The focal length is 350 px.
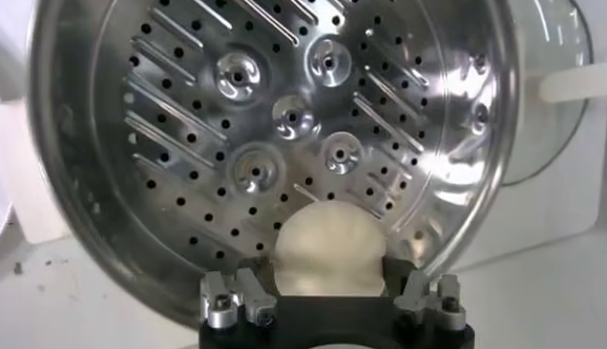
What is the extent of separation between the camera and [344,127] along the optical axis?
290mm

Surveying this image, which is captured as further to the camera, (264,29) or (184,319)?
(264,29)

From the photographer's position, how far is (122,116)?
246 mm

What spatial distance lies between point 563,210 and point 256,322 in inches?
25.01

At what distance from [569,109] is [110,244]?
647 millimetres

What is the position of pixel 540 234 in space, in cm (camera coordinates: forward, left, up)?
(57.6, -40.1, -10.2)

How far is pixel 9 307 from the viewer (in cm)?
38.6

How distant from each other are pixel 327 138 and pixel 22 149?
19.9 centimetres

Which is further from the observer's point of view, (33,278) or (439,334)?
(33,278)

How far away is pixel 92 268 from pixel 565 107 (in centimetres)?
70.2

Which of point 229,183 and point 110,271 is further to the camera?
point 229,183

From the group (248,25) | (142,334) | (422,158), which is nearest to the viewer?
(248,25)

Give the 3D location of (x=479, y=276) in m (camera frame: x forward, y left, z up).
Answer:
(0.527, -0.272, -0.158)

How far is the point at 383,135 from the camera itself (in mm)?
301

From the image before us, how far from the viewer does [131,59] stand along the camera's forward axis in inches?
9.45

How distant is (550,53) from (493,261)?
0.329m

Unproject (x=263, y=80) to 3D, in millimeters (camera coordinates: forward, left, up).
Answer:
(265, 30, 71)

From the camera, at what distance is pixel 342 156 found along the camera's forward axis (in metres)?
0.295

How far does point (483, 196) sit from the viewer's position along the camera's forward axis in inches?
10.20

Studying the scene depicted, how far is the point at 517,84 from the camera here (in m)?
0.244

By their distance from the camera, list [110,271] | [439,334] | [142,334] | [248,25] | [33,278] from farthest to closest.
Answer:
[142,334]
[33,278]
[248,25]
[110,271]
[439,334]

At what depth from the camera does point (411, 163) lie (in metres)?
0.313

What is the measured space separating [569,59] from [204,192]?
22.77 inches
